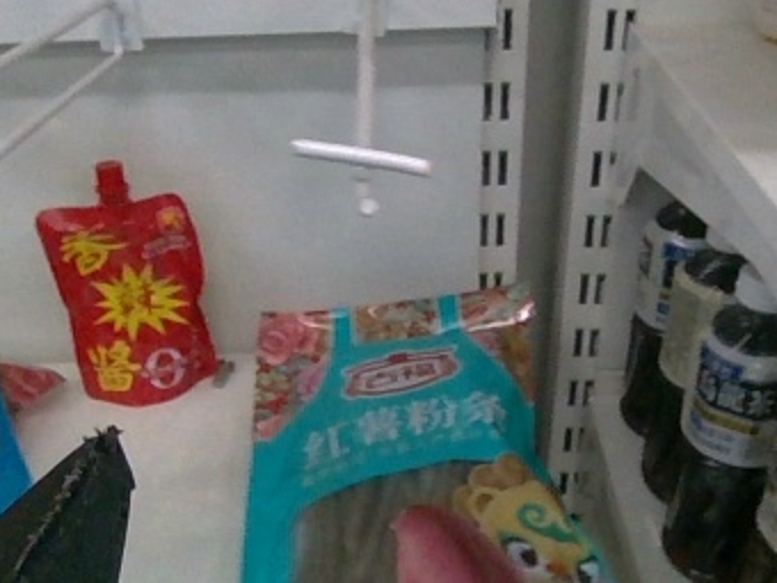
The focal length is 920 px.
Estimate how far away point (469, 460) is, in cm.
50.8
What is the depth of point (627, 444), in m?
0.675
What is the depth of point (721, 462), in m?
0.515
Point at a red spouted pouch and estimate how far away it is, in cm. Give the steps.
Location: (126, 261)
Endpoints: (66, 302), (201, 261)
Size in the image = √((201 − 66)² + (302 − 261)²) = 141 px
Real size ≈ 9.2 cm
Distance = focal length × real size ÷ size in the image = 920 × 9.2 ÷ 141 = 60.0 cm
